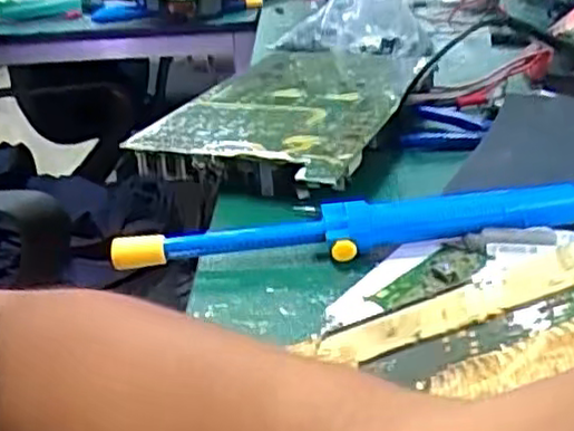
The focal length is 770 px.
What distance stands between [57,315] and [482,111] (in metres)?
0.580

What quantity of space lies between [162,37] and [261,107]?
0.751 m

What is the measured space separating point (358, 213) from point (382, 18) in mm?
620

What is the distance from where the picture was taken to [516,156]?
0.611 meters

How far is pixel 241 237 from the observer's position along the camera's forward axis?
0.492 m

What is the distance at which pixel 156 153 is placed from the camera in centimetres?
64.2

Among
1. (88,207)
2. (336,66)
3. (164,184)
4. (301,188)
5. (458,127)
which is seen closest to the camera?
(301,188)

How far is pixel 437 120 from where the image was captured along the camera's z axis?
0.770 meters

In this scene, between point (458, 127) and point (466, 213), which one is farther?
point (458, 127)

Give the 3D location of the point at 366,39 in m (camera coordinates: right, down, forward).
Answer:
(0.112, -0.248, 1.084)

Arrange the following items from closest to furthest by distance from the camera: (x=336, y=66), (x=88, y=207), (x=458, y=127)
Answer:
(x=458, y=127)
(x=336, y=66)
(x=88, y=207)

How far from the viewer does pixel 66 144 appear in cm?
217.6

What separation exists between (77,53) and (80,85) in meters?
0.085

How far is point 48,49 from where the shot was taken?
1543mm

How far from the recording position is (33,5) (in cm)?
156.1

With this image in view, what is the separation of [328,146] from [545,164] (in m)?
0.175

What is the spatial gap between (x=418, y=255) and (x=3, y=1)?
1.329 metres

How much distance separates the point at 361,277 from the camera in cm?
48.2

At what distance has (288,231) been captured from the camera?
49.8cm

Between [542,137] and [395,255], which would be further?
[542,137]

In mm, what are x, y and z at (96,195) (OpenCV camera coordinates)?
(-305, -31, 1223)

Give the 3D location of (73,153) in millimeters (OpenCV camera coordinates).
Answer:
(-618, -179, 2205)

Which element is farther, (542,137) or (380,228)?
(542,137)
